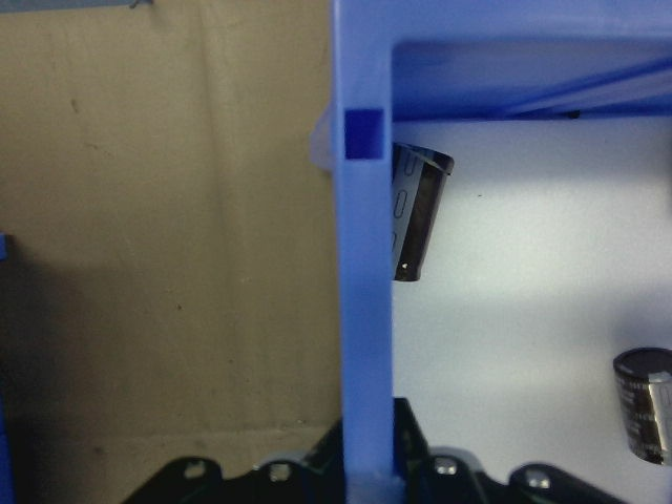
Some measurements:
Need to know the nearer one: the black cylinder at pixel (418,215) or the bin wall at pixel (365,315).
The bin wall.

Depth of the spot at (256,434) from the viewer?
27.9cm from the camera.

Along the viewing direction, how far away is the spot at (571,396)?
25.1cm.

